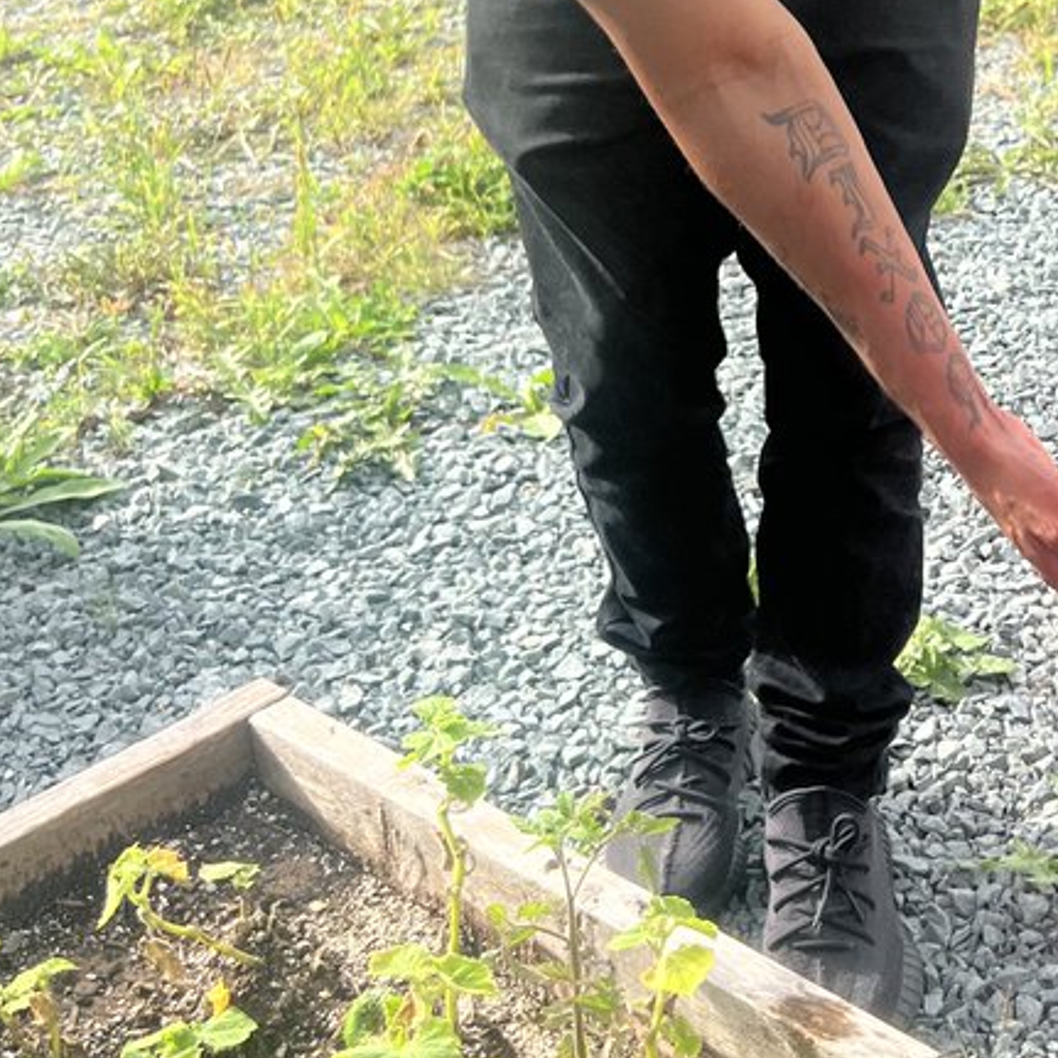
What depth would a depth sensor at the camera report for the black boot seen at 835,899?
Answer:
Around 5.7 ft.
